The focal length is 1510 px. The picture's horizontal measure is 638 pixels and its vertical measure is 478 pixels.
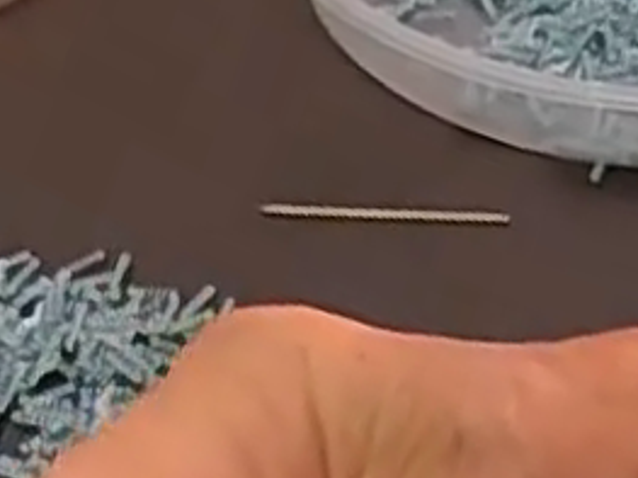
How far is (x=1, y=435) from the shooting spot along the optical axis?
33.6 centimetres

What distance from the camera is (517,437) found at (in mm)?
200

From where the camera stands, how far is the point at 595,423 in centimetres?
20.3

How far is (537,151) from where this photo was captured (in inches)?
15.16

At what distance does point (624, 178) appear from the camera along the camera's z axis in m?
0.378

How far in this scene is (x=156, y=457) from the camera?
0.202 metres

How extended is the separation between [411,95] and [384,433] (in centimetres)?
21.1

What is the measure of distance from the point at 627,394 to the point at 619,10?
22.8cm

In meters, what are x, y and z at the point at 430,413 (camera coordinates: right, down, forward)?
(0.015, 0.023, 0.199)

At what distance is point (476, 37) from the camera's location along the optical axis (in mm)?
420

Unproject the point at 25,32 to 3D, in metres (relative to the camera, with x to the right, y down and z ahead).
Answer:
(-0.083, -0.059, 0.437)

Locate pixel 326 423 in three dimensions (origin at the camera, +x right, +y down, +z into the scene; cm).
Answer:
(0.1, 2.4, 20.0)

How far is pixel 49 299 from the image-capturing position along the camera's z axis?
358mm

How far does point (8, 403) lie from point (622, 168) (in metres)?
0.157

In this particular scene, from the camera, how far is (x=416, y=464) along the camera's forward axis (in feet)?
0.649
